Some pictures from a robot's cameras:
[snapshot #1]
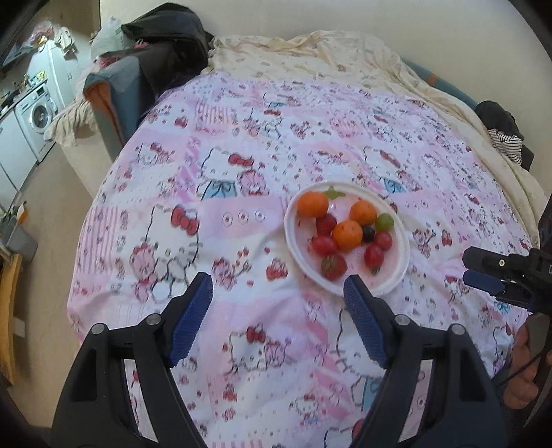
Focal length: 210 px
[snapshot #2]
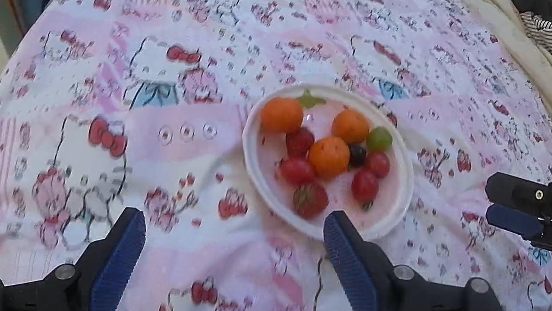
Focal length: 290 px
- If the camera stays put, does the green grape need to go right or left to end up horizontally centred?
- left
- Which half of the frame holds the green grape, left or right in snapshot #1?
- right
